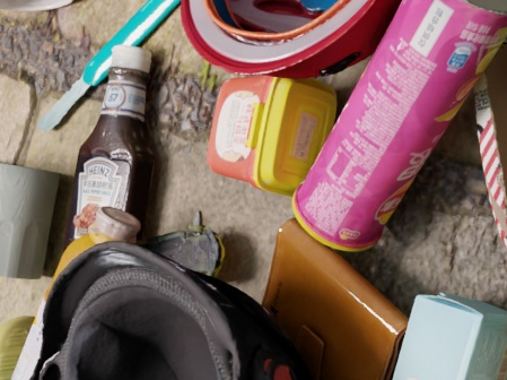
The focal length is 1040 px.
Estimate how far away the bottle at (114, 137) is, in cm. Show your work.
Opposite edges: (114, 47), (87, 232)
Physical size ≈ 16.6 cm
Apparent size = √((114 − 87)² + (232 − 47)²) = 187 px
Distance from the camera = focal length × physical size / apparent size = 1040 × 16.6 / 187 = 92.3 cm
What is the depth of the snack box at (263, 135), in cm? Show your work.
Opposite edges: (211, 123), (334, 122)
Physical size ≈ 9.6 cm
Apparent size = √((334 − 211)² + (123 − 122)²) = 123 px
Distance from the camera = focal length × physical size / apparent size = 1040 × 9.6 / 123 = 81.2 cm
